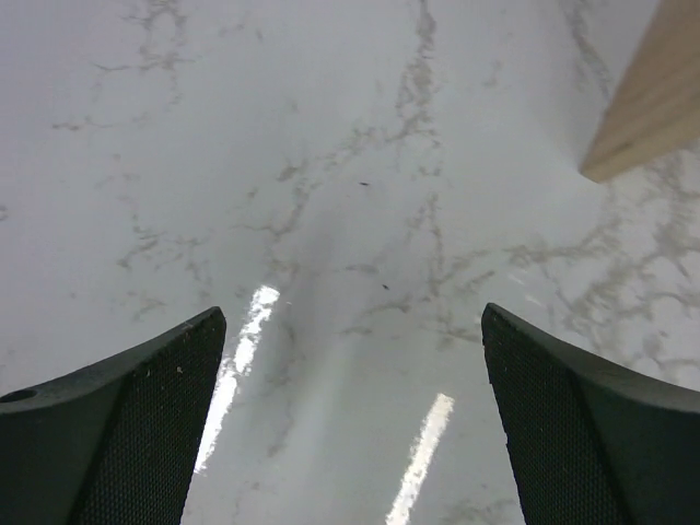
- Check whether the distance from the camera to the surface at 499,430 exceeds 550 millimeters. Yes or no?
= No.
- How much deeper does the surface at 570,301 sit in the image than the surface at 133,359 in millimeters? No need to be exact. Digits only.
= 138
- The surface at 175,450 — depth in millimeters? No need to be exact. Digits only.
= 110
- What distance is the surface at 386,341 from the camera at in millimeters? No need to be exact. Digits only.
= 229
- Looking at this photo, what's the depth of the surface at 514,91 in millimeters? No need to be exact. Digits only.
= 251
- What's the straight distance from the surface at 450,230 over to the surface at 499,430 in millimeters? No need to be exact. Digits only.
= 111
- the depth at the surface at 450,230 in millimeters? No need to be exact. Digits only.
= 239
